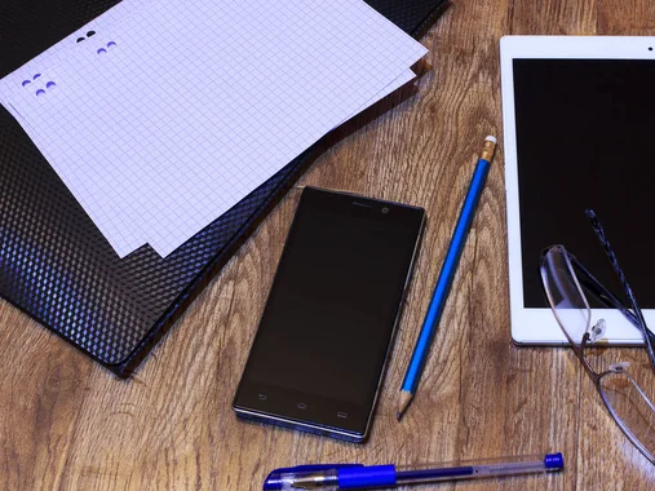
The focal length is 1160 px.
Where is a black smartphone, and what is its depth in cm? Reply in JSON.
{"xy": [332, 314], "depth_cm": 62.4}
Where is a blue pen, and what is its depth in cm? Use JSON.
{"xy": [401, 473], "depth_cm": 59.7}
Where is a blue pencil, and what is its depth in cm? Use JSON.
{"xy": [445, 278], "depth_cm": 63.6}
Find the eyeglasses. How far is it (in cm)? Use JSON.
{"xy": [618, 376], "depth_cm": 61.7}
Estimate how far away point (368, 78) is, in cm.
68.0
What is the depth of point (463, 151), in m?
0.675
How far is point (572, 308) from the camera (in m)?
0.620
